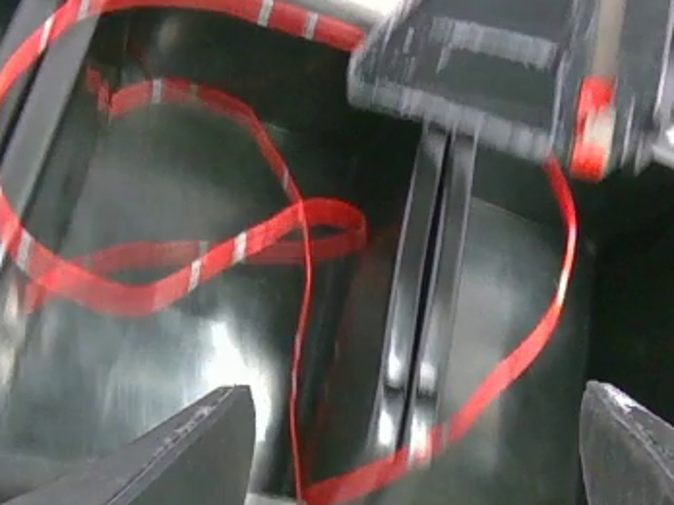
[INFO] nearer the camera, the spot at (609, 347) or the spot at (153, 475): The spot at (153, 475)
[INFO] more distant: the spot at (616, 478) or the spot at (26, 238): The spot at (26, 238)
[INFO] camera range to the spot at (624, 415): 4.6 in
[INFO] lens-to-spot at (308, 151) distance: 12.6 in
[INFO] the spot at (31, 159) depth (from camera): 8.1 in
